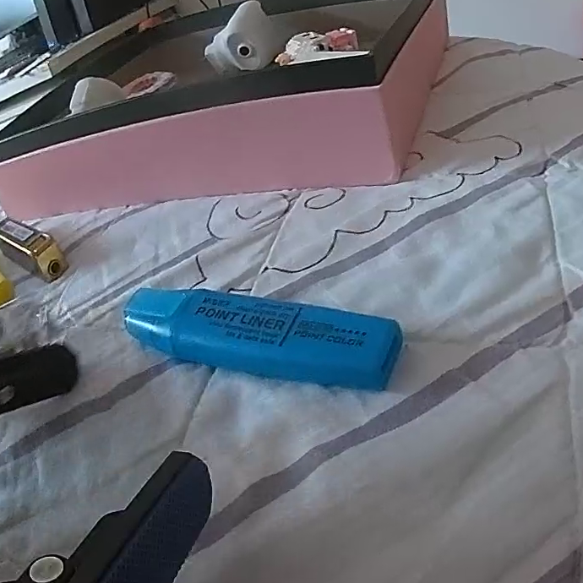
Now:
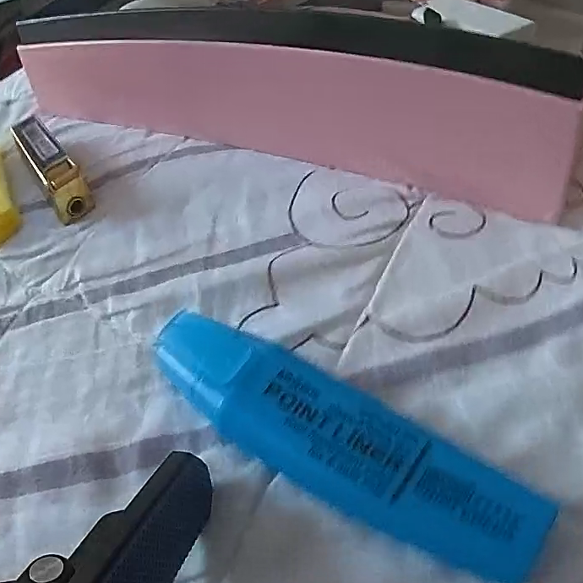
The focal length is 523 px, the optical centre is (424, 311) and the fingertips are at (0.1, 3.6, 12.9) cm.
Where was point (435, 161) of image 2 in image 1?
[300, 164]
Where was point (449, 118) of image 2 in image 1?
[299, 130]
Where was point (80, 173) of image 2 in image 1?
[53, 242]
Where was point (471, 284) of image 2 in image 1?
[333, 230]
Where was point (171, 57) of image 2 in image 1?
[103, 146]
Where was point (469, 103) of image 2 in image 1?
[312, 114]
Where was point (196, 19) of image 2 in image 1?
[117, 110]
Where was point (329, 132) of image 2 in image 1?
[227, 169]
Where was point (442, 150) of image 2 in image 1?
[304, 156]
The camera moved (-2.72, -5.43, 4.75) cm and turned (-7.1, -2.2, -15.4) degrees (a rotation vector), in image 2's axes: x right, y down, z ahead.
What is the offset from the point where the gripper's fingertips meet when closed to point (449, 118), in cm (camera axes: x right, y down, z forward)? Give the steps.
Match in image 1: (299, 130)
Lens distortion: too large to triangulate
Depth ~ 15.0 cm
Right of the camera ~ 0.7 cm
Down from the camera ~ -5.8 cm
Offset = (right, down, depth) - fingertips = (0.7, -5.8, 15.0) - (0.1, 3.6, 12.9) = (0.6, -9.4, 2.1) cm
Between the fingers? no
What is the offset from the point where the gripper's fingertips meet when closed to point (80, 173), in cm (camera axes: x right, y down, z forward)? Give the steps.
Match in image 1: (53, 242)
Lens distortion: too large to triangulate
Depth ~ 15.8 cm
Right of the camera ~ -12.7 cm
Down from the camera ~ -5.1 cm
Offset = (right, down, depth) - fingertips = (-12.7, -5.1, 15.8) - (0.1, 3.6, 12.9) = (-12.8, -8.7, 2.9) cm
Between the fingers? no
